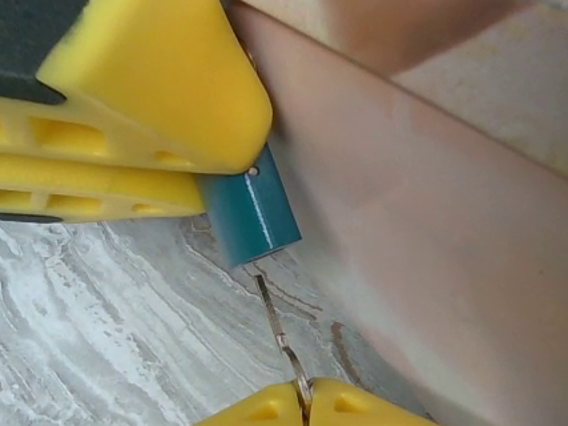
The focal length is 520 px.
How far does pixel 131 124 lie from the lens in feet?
0.239

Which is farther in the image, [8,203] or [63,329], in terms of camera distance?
[63,329]

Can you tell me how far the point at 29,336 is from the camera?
18.4 centimetres

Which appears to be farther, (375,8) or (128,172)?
(128,172)

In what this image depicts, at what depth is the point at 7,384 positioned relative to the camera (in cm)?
17.5

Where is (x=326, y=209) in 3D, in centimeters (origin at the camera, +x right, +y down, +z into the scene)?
(0.8, -0.1, 9.9)

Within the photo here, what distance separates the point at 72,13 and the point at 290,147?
0.044 meters

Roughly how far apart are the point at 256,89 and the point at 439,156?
40 mm

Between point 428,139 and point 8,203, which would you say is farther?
point 8,203

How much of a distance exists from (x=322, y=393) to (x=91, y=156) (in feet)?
0.175

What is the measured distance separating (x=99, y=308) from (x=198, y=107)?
128 mm

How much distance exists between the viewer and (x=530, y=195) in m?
0.052

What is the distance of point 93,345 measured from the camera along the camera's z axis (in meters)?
0.179

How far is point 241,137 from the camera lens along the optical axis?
0.089 metres

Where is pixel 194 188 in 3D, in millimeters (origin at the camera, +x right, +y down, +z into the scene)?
(-18, -5, 107)

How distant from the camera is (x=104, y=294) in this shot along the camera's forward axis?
190 millimetres

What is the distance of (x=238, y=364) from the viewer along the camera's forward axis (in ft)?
0.553

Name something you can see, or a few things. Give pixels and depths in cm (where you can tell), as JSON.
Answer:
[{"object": "glossy pink book", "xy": [511, 228], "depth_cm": 5.7}, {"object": "key", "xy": [280, 340]}]
